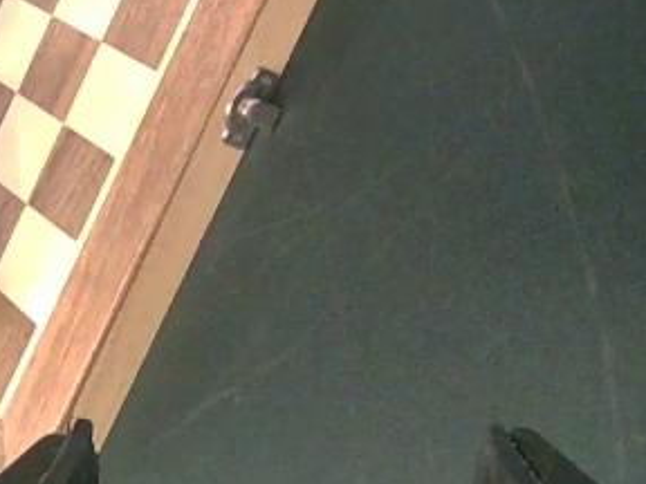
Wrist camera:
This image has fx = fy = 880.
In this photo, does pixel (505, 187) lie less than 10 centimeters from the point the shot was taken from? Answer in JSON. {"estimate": false}
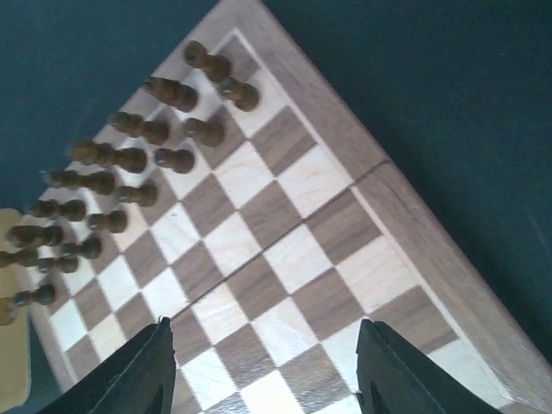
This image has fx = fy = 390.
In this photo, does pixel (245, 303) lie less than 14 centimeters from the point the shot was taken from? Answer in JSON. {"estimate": false}
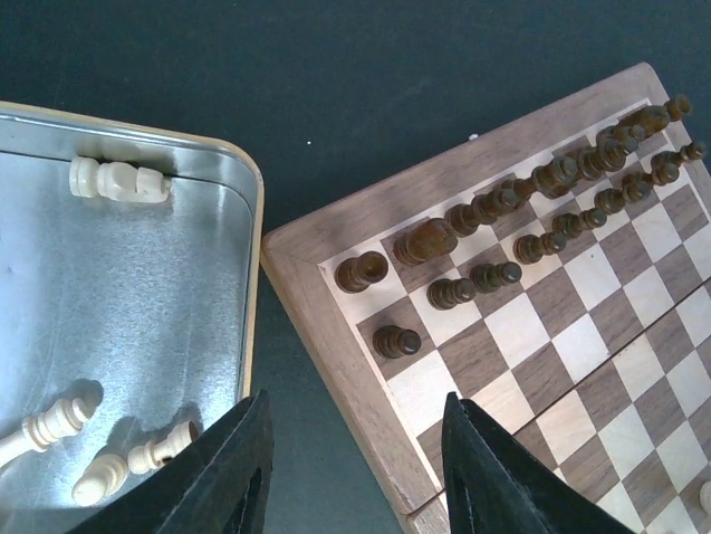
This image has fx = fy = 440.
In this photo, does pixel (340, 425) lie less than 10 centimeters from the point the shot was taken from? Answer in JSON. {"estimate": false}
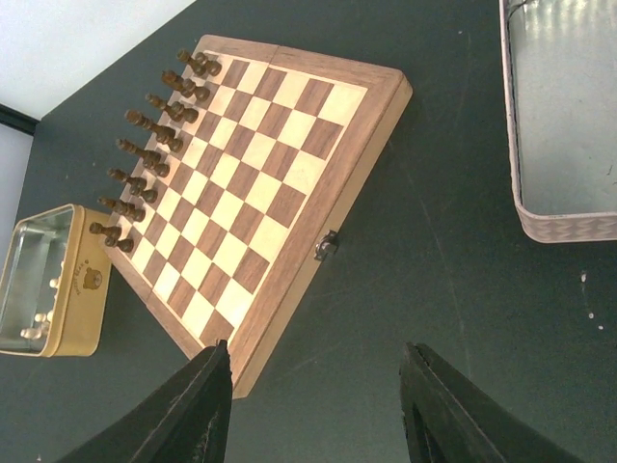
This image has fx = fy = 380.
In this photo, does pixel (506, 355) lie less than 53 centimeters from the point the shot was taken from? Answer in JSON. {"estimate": true}
